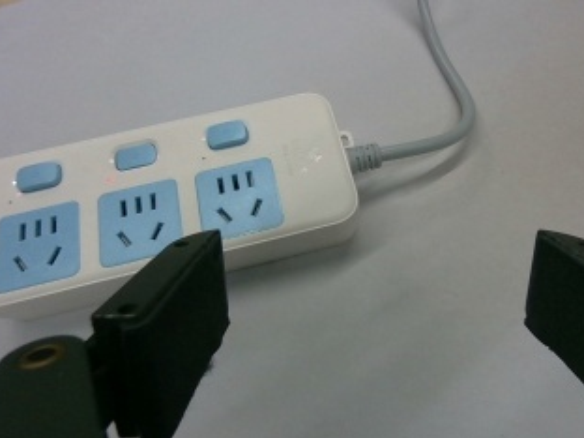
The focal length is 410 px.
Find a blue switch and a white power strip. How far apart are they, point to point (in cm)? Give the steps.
Blue switch: at (38, 176), depth ≈ 18.3 cm
White power strip: at (79, 206), depth ≈ 17.8 cm
Offset across the image ≈ 2.6 cm
Depth offset = 18.3 - 17.8 = 0.5 cm
Straight-line distance = √(offset across the image² + depth offset²) = √(2.6² + 0.5²) = 2.6 cm
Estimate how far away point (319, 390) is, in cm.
16.4
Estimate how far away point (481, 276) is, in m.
0.19
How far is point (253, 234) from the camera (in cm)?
17.4
